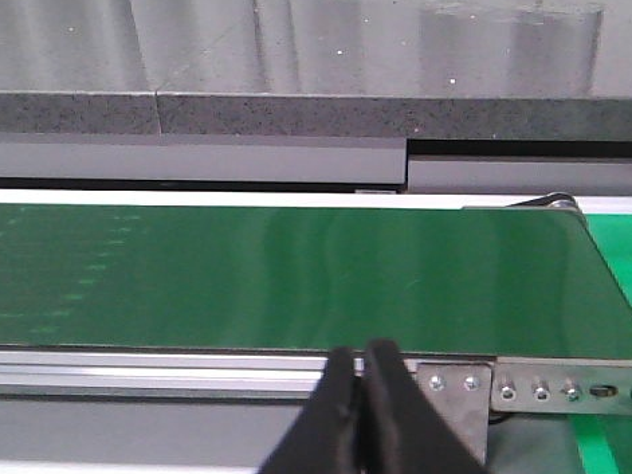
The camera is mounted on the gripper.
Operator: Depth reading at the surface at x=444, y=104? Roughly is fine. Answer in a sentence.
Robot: I'd say 57 cm.
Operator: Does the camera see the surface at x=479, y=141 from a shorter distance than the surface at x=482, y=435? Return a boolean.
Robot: false
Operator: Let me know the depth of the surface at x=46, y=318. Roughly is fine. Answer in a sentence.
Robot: That's 34 cm.
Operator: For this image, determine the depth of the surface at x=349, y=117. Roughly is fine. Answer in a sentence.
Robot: It's 58 cm away.
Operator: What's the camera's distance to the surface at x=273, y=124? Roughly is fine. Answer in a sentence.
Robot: It's about 59 cm away.
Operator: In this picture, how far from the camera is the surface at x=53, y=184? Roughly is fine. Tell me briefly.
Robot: Around 66 cm.
